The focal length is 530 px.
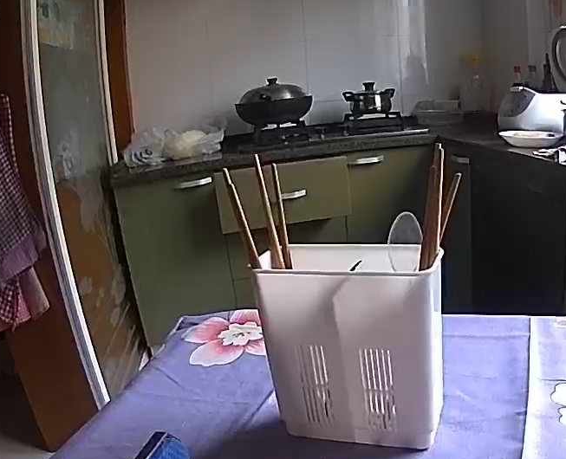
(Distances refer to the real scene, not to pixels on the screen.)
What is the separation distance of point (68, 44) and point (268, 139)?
919mm

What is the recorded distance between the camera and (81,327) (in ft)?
4.779

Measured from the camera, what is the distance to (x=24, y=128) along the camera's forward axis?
1335 mm

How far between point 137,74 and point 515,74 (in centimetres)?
168.7

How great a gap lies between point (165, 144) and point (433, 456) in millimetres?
1949

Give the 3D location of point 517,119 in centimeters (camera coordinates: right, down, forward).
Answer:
(75.1, -38.2, 161.7)

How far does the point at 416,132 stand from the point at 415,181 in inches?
7.67

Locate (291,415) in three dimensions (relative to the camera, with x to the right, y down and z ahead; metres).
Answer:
(0.004, 0.158, 0.439)

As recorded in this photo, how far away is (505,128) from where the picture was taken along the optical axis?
167.6 centimetres

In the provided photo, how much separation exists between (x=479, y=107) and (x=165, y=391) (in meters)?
2.356

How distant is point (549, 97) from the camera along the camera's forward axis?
1.557m

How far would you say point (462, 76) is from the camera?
2.498 meters

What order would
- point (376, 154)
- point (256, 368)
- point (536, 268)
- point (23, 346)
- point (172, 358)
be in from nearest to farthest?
point (256, 368) → point (172, 358) → point (536, 268) → point (23, 346) → point (376, 154)

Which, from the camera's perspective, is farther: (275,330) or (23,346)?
(23,346)

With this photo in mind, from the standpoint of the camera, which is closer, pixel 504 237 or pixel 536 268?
pixel 536 268

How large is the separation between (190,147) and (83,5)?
2.428ft

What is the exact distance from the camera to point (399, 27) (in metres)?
2.440

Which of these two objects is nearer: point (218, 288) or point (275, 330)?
point (275, 330)

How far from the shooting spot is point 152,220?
2005 mm

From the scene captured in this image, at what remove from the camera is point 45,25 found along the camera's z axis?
4.703ft

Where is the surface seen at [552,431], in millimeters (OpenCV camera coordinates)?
(221, 168, 381)

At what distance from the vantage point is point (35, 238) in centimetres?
141.0

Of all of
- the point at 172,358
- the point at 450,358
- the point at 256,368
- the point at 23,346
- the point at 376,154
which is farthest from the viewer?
the point at 376,154
